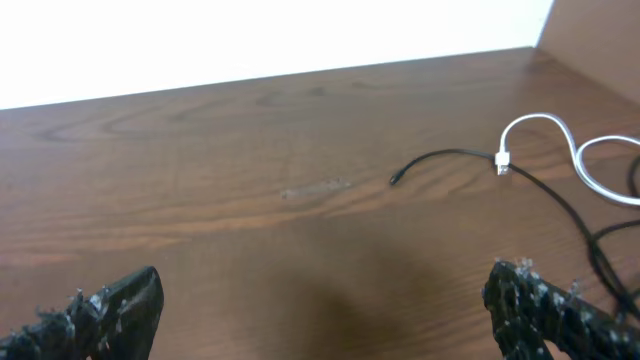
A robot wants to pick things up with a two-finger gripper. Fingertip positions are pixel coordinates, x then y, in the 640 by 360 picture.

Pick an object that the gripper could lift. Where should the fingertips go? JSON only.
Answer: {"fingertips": [[486, 147], [517, 148]]}

